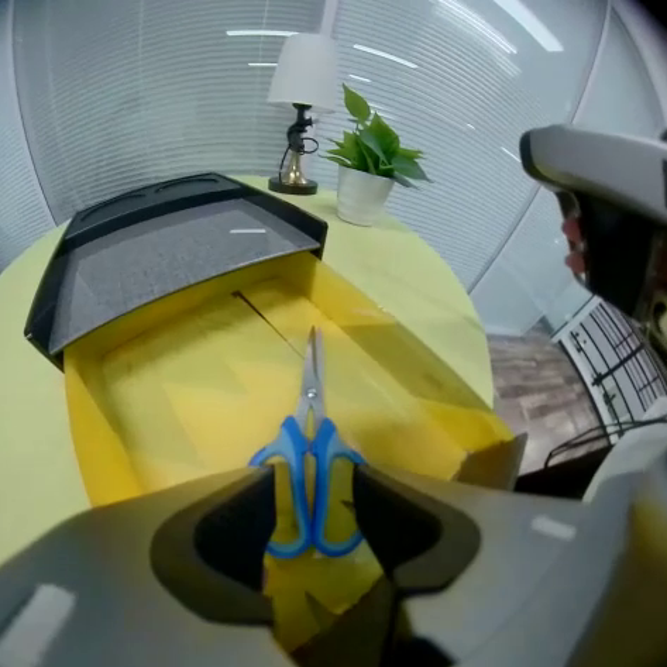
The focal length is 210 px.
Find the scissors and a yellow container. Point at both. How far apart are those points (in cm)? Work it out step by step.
Scissors: pixel (291, 444), depth ≈ 12.0 cm
Yellow container: pixel (178, 389), depth ≈ 13.4 cm
Offset across the image ≈ 8.5 cm
Depth offset = 13.4 - 12.0 = 1.4 cm
Total distance = √(offset across the image² + depth offset²) = √(8.5² + 1.4²) = 8.6 cm
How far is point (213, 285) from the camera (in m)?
0.17
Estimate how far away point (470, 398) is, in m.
0.12
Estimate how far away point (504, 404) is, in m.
1.14
